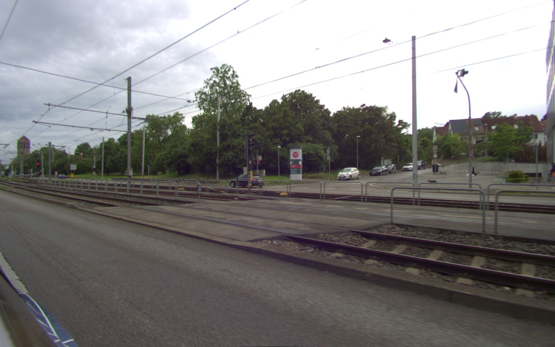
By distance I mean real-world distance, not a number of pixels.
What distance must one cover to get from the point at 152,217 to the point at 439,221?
8661 mm

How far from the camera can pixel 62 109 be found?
84.6 feet

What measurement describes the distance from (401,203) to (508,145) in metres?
57.7

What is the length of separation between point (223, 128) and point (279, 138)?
1198cm

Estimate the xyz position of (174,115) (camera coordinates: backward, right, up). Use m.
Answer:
(-75.34, -25.82, 14.53)

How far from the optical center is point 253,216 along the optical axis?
31.6 ft

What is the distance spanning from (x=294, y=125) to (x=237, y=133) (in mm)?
10761

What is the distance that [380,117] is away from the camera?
5517 cm

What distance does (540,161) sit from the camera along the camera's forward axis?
53321 mm

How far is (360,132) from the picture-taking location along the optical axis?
174 feet

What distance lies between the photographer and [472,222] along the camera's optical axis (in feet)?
25.0

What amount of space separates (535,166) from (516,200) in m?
43.9

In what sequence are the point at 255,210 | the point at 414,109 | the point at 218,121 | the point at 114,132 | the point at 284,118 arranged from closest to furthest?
the point at 255,210 → the point at 414,109 → the point at 114,132 → the point at 218,121 → the point at 284,118

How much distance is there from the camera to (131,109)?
30000 millimetres

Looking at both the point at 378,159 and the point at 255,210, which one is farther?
the point at 378,159

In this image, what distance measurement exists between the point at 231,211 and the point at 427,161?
81.4 m

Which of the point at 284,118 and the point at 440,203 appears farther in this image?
the point at 284,118

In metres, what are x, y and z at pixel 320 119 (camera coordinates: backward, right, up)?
(-49.36, 8.05, 8.85)

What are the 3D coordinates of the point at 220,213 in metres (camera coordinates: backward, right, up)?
(-10.68, -1.97, -1.47)

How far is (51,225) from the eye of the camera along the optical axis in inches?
352

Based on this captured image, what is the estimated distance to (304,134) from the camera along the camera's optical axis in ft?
162

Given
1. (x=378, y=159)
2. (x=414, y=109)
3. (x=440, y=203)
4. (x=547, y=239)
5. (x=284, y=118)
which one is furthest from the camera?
(x=378, y=159)

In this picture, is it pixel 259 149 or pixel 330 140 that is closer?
pixel 259 149
